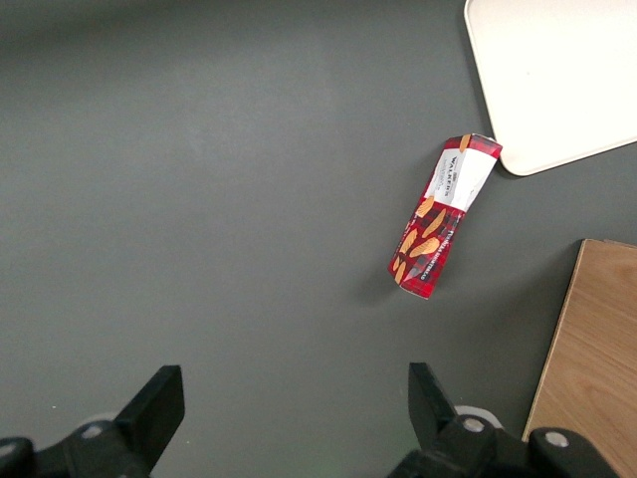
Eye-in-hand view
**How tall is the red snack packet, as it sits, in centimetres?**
Its top is 10.9 centimeters up.

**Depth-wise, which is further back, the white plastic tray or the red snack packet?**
I'd go with the white plastic tray.

